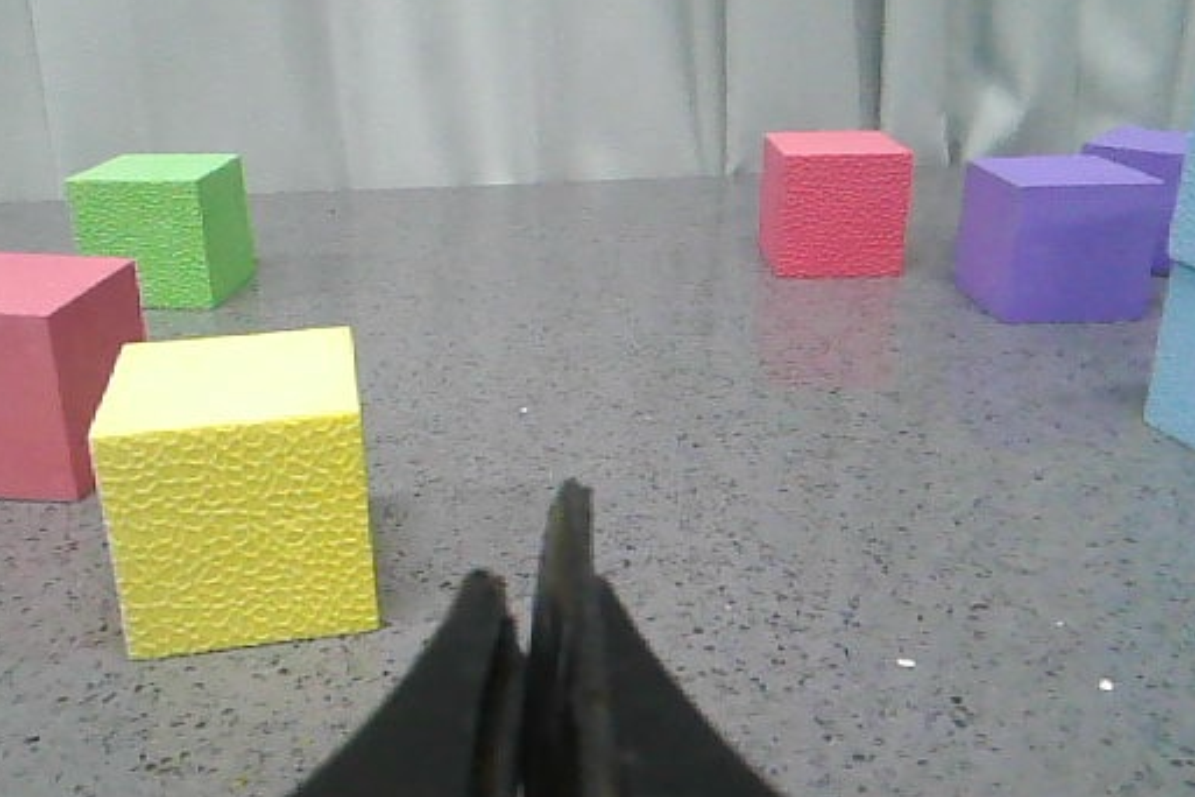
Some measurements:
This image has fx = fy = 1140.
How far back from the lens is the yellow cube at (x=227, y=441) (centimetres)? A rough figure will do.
It's about 26 centimetres away.

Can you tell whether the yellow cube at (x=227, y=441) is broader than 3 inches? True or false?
false

